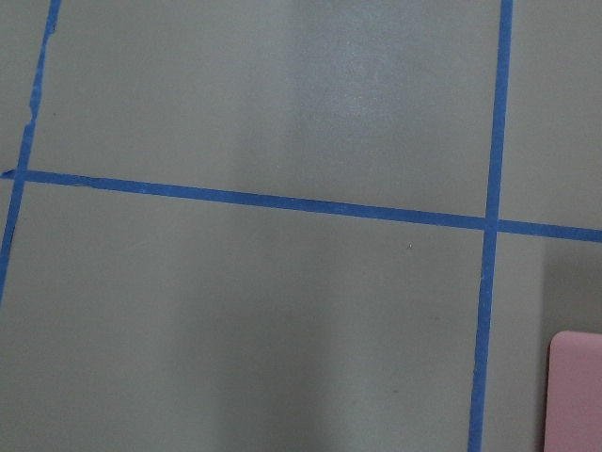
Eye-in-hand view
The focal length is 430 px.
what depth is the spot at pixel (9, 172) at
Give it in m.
Close to 0.379 m.

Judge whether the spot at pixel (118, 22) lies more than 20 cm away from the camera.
yep

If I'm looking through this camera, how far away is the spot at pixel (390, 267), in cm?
It's roughly 35.0 cm from the lens.

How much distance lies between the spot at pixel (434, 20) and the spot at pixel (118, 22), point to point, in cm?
The distance is about 27.8 cm.

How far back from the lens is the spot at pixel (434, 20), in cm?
It's 37.2 cm away.

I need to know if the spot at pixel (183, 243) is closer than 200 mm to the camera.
nope

